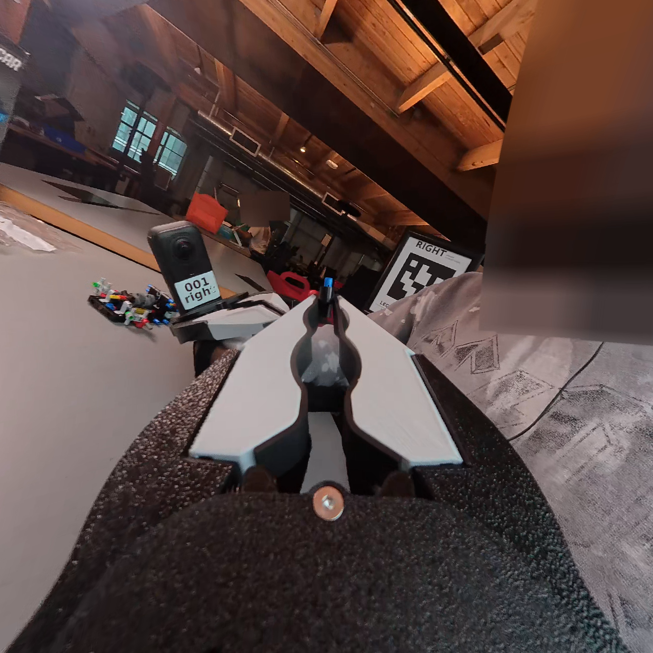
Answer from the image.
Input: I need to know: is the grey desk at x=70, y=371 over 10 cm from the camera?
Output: Yes
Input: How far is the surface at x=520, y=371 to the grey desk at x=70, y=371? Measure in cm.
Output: 39.5 cm
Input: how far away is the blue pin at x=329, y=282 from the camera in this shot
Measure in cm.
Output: 14.0 cm
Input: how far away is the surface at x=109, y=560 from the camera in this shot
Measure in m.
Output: 0.047 m
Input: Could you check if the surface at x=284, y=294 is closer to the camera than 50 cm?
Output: No
